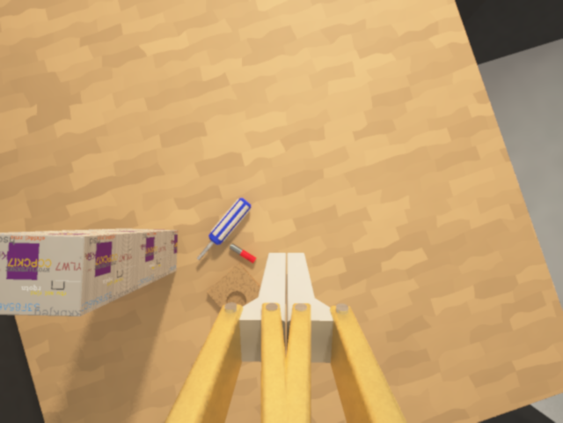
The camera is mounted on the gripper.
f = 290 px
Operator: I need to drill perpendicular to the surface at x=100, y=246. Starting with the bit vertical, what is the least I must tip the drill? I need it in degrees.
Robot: 90
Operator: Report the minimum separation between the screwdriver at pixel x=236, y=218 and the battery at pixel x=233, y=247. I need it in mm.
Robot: 11
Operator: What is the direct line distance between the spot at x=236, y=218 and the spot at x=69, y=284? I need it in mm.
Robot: 234
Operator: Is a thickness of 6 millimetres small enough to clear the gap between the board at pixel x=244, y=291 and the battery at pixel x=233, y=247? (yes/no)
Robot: Yes
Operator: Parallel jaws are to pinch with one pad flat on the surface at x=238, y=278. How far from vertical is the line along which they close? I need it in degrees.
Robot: 0
